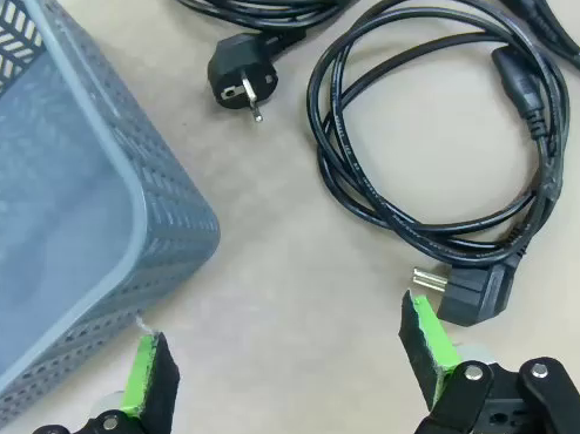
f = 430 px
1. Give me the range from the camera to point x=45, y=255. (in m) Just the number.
0.258
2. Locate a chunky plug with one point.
x=474, y=293
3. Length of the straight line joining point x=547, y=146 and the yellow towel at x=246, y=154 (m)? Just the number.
not in the image
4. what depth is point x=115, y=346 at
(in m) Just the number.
0.251
